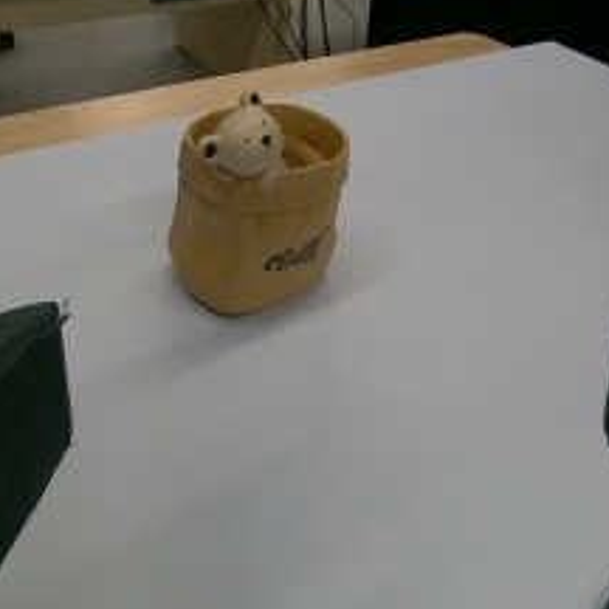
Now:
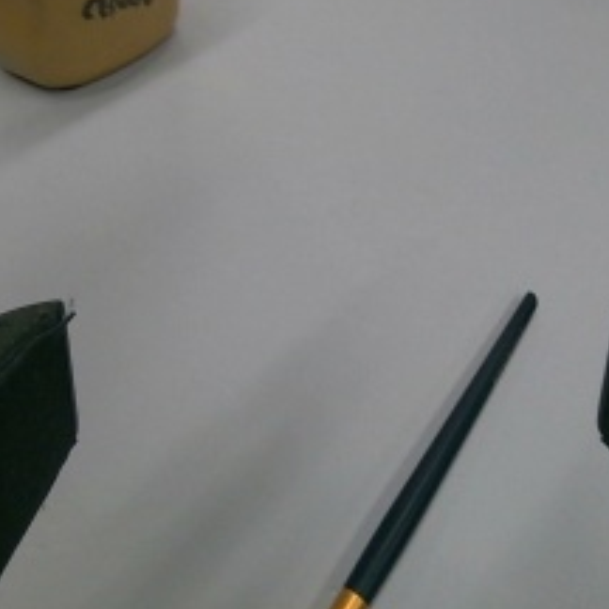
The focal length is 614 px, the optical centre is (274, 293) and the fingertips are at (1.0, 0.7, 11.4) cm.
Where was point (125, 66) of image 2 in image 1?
[285, 301]
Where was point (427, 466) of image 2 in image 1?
out of view
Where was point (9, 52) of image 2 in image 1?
[199, 284]
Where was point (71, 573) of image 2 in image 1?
out of view
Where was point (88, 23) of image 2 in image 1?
[267, 274]
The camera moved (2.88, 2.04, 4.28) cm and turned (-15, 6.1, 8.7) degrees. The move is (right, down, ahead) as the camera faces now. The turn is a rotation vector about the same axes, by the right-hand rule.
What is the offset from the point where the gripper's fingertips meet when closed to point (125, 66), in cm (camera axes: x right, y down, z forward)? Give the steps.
Same point in image 1: (285, 301)
Lens distortion: small
Corrected for the turn = (285, 301) rotated by (15, -6.1, -8.7) degrees = (207, 140)
Disparity in x = 207 - 125 = 82 px
Pixels from centre = 207 - 274 = -67 px
Depth = (focal length * move right - pixels from centre * move ahead) / disparity = (614 * 2.88 - (-67) * 4.28) / 82 = (1768.32 - (-286.76)) / 82 = 2055.08 / 82 = 25.1 cm
Right of the camera = (x - centre x) * depth / focal length = (125 - 274) * 25.1 / 614 = -6.1 cm
Down from the camera = (y - centre y) * depth / focal length = (66 - 293) * 25.1 / 614 = -9.3 cm
Offset = (right, down, depth) - fingertips = (-6.1, -9.3, 25.1) - (1.0, 0.7, 11.4) = (-7.1, -10.0, 13.7) cm
Would the fingertips close on that exact spot? no
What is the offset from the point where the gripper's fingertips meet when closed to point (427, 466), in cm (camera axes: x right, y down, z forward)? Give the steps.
Same point in image 1: out of view, so can't triangulate
Depth ~ 16.4 cm
Right of the camera = (x - centre x) * depth / focal length = (427 - 274) * 16.4 / 614 = 4.1 cm
Down from the camera = (y - centre y) * depth / focal length = (466 - 293) * 16.4 / 614 = 4.6 cm
Offset = (right, down, depth) - fingertips = (4.1, 4.6, 16.4) - (1.0, 0.7, 11.4) = (3.1, 3.9, 5.0) cm
Would the fingertips close on that exact spot? no
